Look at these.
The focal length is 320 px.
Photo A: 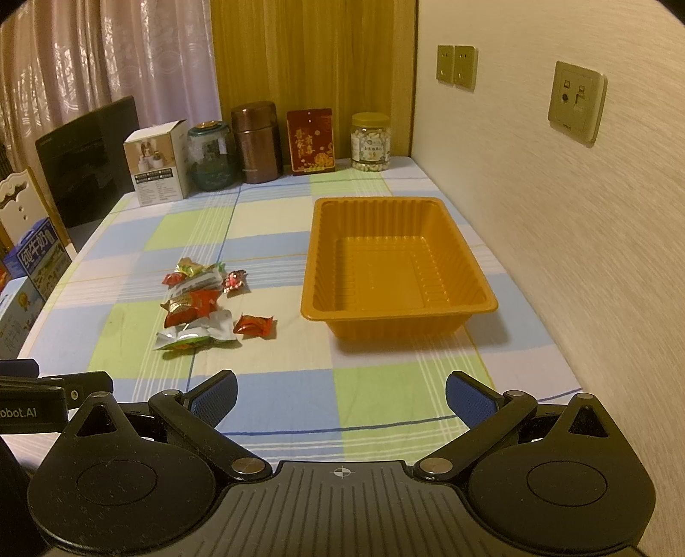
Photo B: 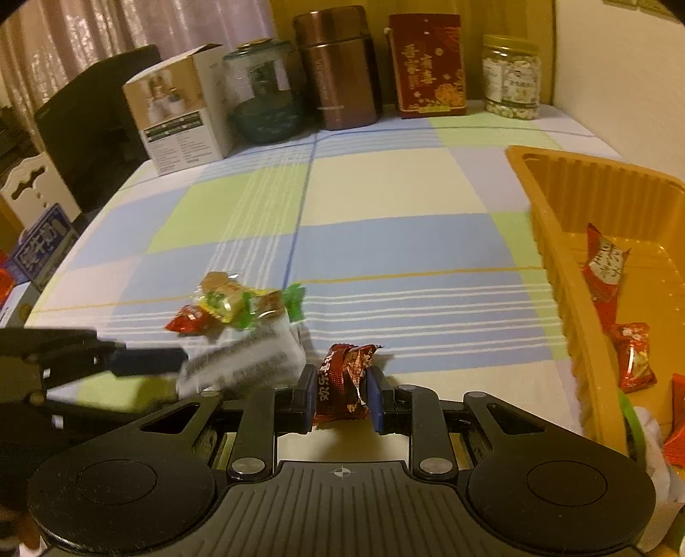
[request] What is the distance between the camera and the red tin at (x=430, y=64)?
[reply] 35.5 cm
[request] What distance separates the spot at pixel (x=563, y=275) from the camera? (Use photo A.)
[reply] 33.4 cm
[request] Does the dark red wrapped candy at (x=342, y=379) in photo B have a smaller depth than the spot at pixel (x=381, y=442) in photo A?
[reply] yes
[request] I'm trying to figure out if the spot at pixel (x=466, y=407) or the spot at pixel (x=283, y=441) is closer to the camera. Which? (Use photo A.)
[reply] the spot at pixel (x=466, y=407)
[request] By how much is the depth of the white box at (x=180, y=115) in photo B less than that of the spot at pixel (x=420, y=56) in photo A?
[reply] 23.9 cm
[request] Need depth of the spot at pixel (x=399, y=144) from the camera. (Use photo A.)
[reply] 80.5 cm
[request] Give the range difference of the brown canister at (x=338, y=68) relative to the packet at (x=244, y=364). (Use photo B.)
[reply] 19.9 cm
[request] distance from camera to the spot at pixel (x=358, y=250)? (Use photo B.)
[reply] 24.7 cm
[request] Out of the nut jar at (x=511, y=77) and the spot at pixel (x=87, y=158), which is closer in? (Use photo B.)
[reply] the nut jar at (x=511, y=77)
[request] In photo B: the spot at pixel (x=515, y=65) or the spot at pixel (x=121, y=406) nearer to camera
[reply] the spot at pixel (x=121, y=406)
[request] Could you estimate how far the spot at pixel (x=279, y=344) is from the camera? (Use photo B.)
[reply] 17.2 cm
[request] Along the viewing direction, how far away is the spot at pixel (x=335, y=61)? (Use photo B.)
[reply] 35.6 cm
